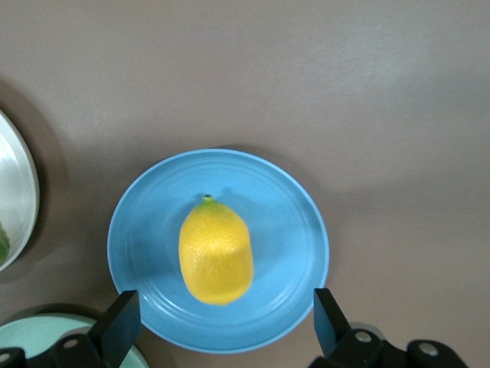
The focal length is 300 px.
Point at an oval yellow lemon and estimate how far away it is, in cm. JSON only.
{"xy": [216, 252], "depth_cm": 22.1}
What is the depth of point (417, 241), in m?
0.280
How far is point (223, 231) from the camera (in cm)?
22.7
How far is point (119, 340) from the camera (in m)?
0.124
